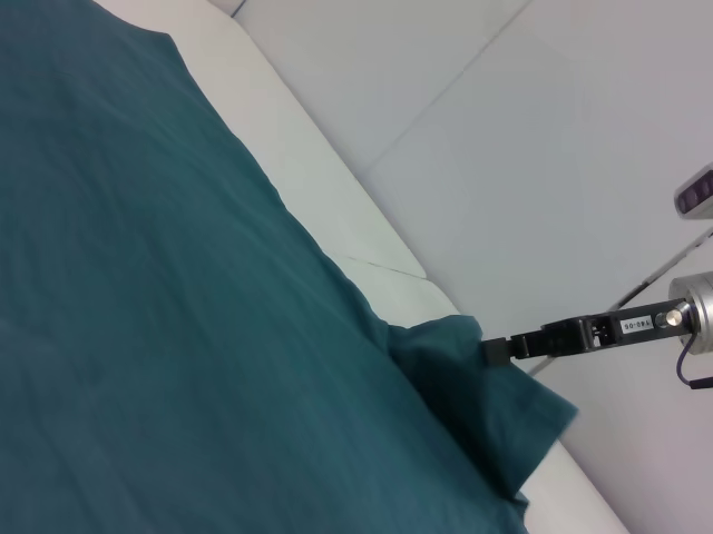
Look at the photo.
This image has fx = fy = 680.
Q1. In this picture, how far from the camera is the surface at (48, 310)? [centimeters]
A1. 32.5

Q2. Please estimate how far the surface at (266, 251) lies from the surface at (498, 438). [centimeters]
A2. 24.2

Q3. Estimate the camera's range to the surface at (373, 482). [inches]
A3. 17.0

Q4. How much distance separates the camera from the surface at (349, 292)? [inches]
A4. 24.2

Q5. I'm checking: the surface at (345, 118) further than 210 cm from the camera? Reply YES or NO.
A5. NO

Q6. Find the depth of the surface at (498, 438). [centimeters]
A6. 55.2

